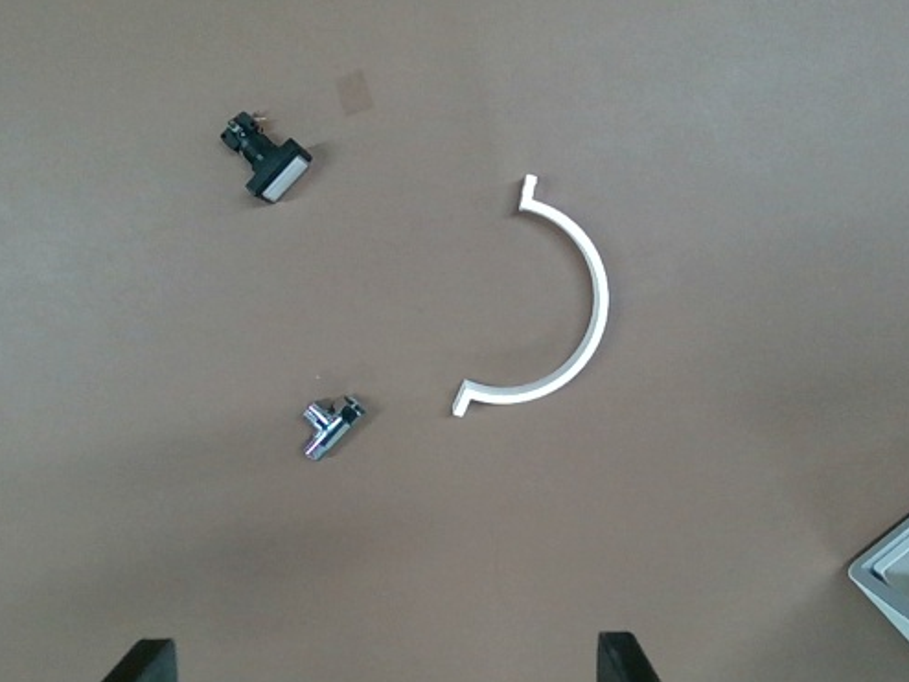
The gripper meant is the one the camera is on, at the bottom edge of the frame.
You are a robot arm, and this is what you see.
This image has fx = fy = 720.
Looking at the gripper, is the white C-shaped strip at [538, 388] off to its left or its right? Hmm, right.
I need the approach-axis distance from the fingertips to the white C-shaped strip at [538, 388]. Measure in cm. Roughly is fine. It's 40 cm.
